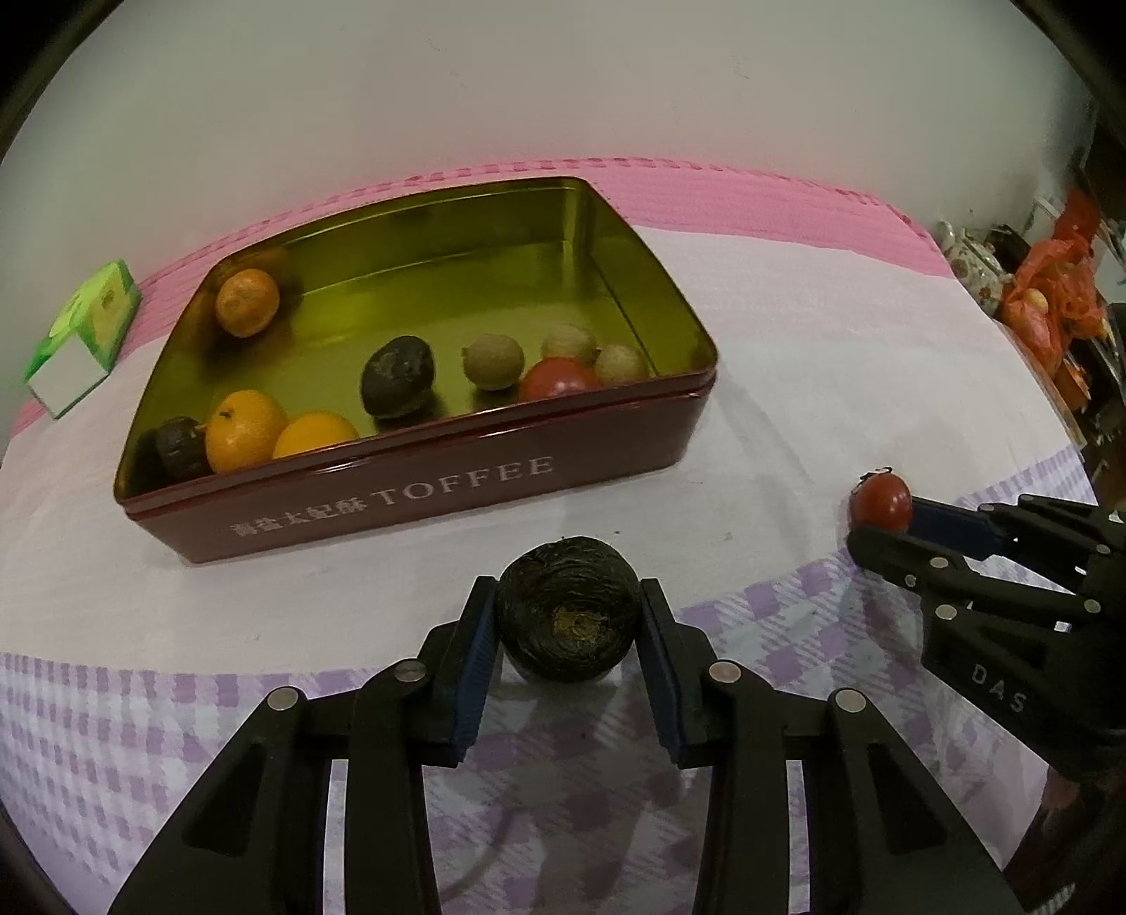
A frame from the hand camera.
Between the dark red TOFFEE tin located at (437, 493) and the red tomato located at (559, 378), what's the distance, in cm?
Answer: 6.0 cm
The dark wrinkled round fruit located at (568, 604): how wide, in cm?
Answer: 3.7 cm
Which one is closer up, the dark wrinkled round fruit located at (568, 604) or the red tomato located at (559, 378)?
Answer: the dark wrinkled round fruit
